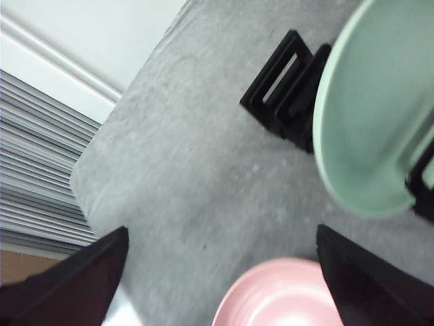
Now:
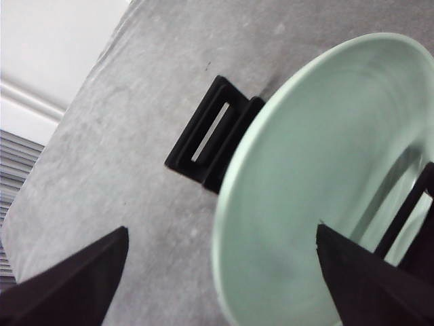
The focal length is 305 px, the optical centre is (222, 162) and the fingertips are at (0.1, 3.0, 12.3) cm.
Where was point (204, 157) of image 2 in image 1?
[273, 99]
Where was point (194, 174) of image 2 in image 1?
[262, 115]
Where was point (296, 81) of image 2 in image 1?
out of view
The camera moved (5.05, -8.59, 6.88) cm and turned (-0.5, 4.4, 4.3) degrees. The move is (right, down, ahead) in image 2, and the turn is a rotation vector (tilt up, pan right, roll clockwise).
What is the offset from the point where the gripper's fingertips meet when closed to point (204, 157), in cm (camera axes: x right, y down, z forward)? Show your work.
In image 1: (273, 99)
Lens distortion: small
Without the rotation = (273, 99) rotated by (0.5, -4.4, -4.3) degrees = (244, 94)
Disparity in y = 94 - 157 = -63 px
Pixels from centre = 94 - 162 = -68 px
Depth = (focal length * move down - pixels from centre * move ahead) / disparity = (305 * (-8.59) - (-68) * 6.88) / (-63) = (-2619.95 - (-467.84)) / (-63) = -2152.11 / (-63) = 34.2 cm
Right of the camera = (x - centre x) * depth / focal length = (204 - 222) * 34.2 / 305 = -2.0 cm
Down from the camera = (y - centre y) * depth / focal length = (157 - 162) * 34.2 / 305 = -0.6 cm
From the fingertips = (right, down, depth) - fingertips = (-2.0, -0.6, 34.2) - (0.1, 3.0, 12.3) = (-2.1, -3.6, 21.9) cm
Would closing now pinch that exact spot? no
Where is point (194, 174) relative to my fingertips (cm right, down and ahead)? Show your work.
In image 1: (262, 115)
Lens distortion: small
Without the rotation = (262, 115) rotated by (0.5, -4.4, -4.3) degrees = (235, 111)
Disparity in y = 111 - 174 = -63 px
Pixels from centre = 111 - 162 = -51 px
Depth = (focal length * move down - pixels from centre * move ahead) / disparity = (305 * (-8.59) - (-51) * 6.88) / (-63) = (-2619.95 - (-350.88)) / (-63) = -2269.07 / (-63) = 36.0 cm
Right of the camera = (x - centre x) * depth / focal length = (194 - 222) * 36.0 / 305 = -3.3 cm
Down from the camera = (y - centre y) * depth / focal length = (174 - 162) * 36.0 / 305 = 1.4 cm
From the fingertips = (right, down, depth) - fingertips = (-3.3, 1.4, 36.0) - (0.1, 3.0, 12.3) = (-3.4, -1.6, 23.7) cm
Would closing now pinch that exact spot? no
